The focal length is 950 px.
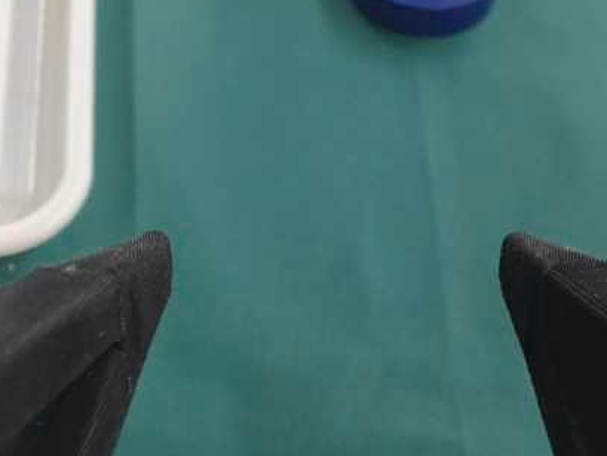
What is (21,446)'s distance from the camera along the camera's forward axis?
0.133 m

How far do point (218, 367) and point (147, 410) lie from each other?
1.15 inches

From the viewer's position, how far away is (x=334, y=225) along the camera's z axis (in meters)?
0.375

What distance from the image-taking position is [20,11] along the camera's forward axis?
0.422m

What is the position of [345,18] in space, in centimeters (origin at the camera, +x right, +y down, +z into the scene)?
(1.9, -9.6, 43.3)

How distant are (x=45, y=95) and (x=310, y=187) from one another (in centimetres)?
11.7

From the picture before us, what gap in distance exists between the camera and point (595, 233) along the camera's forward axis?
14.94 inches

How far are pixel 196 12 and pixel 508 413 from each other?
0.224 meters

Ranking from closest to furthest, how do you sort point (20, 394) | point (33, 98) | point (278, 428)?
point (20, 394), point (278, 428), point (33, 98)

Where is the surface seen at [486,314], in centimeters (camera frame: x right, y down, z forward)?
(6.9, 3.3, 35.8)

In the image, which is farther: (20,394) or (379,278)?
(379,278)

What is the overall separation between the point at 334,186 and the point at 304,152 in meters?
0.020

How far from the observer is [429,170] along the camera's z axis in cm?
39.1

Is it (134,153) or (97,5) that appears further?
(97,5)

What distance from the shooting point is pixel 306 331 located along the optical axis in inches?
13.80

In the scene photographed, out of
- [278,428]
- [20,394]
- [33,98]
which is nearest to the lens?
[20,394]

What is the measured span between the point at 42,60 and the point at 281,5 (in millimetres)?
110

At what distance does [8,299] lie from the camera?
12.2 cm

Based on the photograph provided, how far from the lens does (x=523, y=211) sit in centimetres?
38.3

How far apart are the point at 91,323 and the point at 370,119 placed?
0.289m

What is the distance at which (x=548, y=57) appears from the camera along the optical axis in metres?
0.427

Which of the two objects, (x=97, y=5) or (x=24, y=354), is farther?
(x=97, y=5)

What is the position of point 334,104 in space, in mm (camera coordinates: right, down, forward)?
(13, -53, 406)
